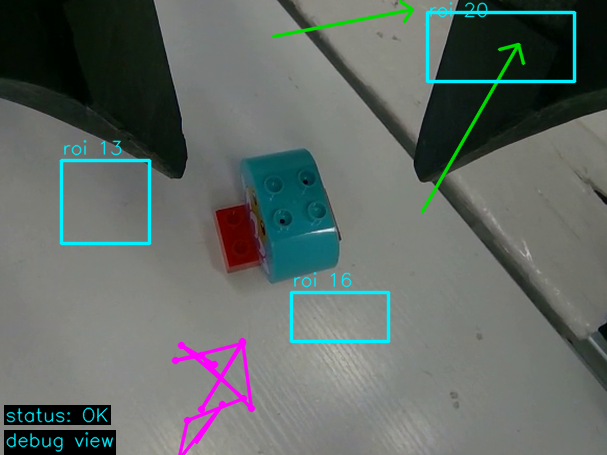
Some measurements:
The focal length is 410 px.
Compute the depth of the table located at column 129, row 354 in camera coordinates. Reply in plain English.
Maybe 0.204 metres.
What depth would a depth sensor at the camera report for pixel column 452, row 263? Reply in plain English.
Somewhere near 0.260 metres.
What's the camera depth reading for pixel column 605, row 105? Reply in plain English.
Around 0.083 metres.
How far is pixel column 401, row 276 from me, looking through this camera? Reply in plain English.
It's 0.250 metres away.
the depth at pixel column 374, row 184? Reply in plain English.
Close to 0.264 metres.
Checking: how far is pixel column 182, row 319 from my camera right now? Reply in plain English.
Estimated at 0.214 metres.
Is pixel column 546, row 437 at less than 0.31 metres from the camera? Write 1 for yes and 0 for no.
1
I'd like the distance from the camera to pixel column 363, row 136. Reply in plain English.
0.272 metres from the camera.
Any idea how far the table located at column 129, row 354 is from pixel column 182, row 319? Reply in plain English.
About 0.031 metres, straight-line.
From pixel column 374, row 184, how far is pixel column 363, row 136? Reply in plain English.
Around 0.034 metres, point to point.
